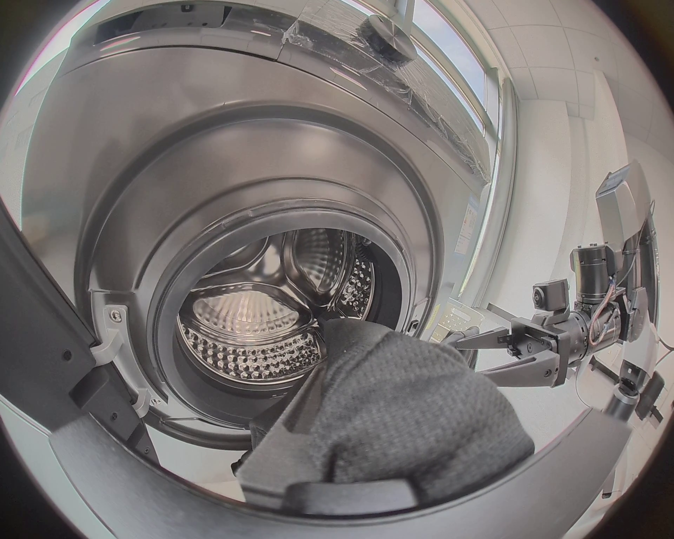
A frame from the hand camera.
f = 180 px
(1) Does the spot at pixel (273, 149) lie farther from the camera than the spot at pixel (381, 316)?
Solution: No
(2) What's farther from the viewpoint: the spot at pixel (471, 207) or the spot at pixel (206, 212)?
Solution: The spot at pixel (471, 207)
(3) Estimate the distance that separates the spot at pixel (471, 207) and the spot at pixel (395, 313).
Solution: 22 cm
